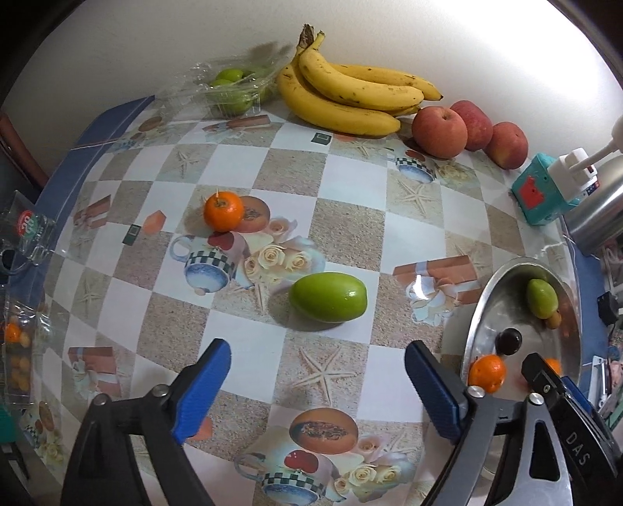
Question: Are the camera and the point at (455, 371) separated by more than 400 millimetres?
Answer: No.

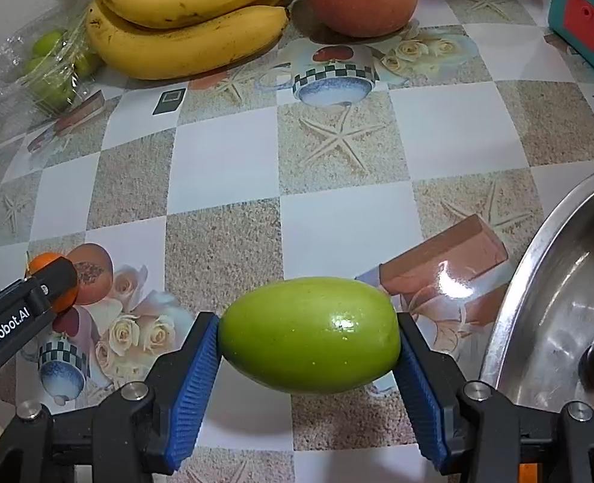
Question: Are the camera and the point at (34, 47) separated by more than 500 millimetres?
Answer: No.

